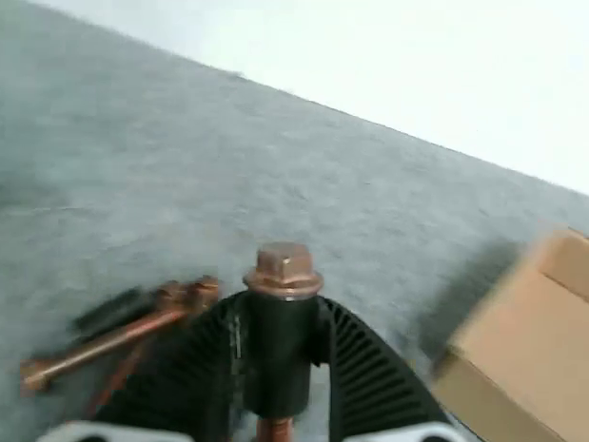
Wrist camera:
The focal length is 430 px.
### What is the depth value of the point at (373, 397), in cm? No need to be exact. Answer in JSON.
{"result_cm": 9}

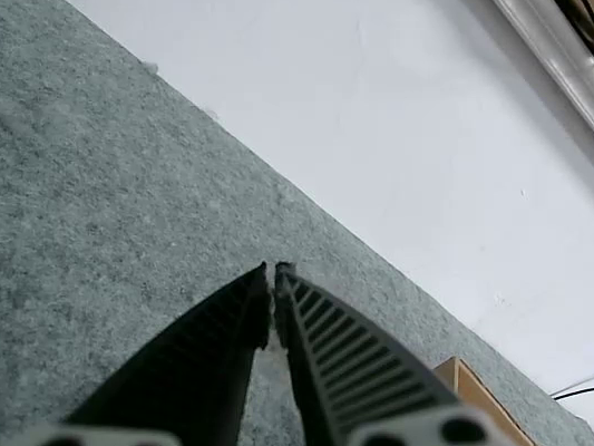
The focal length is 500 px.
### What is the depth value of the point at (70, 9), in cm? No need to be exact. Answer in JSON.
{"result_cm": 38}

